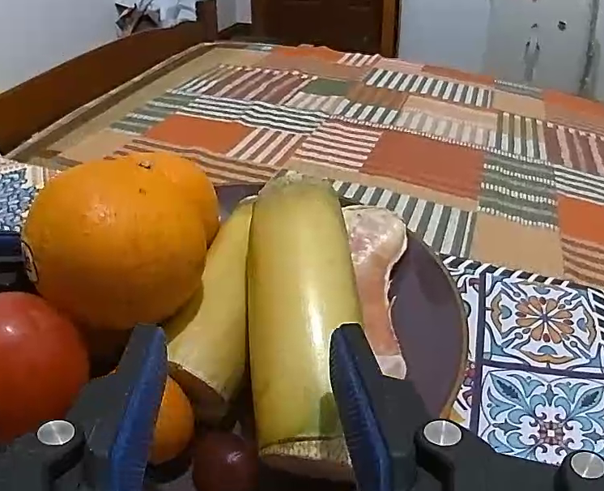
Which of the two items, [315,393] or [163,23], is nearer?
[315,393]

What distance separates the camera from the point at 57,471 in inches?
2.65

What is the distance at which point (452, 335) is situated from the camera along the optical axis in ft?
0.61

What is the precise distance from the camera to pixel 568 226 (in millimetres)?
630

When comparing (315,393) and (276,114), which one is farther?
(276,114)

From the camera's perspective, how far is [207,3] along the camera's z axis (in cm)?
127.5

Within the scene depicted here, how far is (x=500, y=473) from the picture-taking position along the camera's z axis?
0.230 feet

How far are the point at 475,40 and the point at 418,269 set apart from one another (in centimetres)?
192.1

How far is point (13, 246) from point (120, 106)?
84.2 centimetres

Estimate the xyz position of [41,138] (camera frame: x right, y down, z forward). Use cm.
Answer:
(-47.1, -19.2, 81.2)

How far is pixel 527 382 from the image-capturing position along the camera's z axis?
0.655 feet

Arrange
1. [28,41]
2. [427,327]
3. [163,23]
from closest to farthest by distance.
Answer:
[427,327], [28,41], [163,23]

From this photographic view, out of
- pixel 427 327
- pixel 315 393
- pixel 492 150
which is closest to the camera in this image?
pixel 315 393

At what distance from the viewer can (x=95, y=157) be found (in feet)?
2.49

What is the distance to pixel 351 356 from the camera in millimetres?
107

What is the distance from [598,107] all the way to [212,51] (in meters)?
1.01

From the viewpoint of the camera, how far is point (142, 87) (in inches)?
40.72

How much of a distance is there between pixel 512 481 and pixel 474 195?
0.65 metres

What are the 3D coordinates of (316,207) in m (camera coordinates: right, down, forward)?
(0.005, -0.014, 0.181)

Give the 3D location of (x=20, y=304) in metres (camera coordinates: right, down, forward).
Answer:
(-0.082, 0.018, 0.130)

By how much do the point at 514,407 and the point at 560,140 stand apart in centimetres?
82.7

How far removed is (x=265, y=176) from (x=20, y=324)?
23.90 inches

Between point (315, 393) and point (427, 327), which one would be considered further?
point (427, 327)
